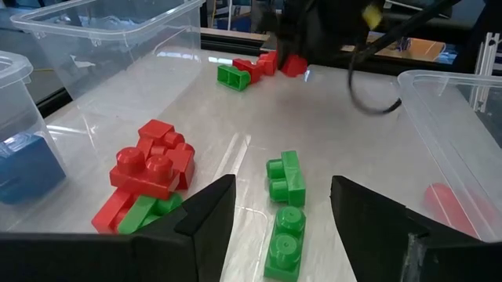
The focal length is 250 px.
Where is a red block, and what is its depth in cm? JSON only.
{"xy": [149, 178], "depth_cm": 26.4}
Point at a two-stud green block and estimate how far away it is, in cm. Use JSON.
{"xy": [150, 207], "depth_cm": 26.1}
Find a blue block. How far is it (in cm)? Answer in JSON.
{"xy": [32, 173], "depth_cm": 27.9}
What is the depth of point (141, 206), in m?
0.26
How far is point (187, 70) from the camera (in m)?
0.51
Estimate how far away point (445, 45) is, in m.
0.64
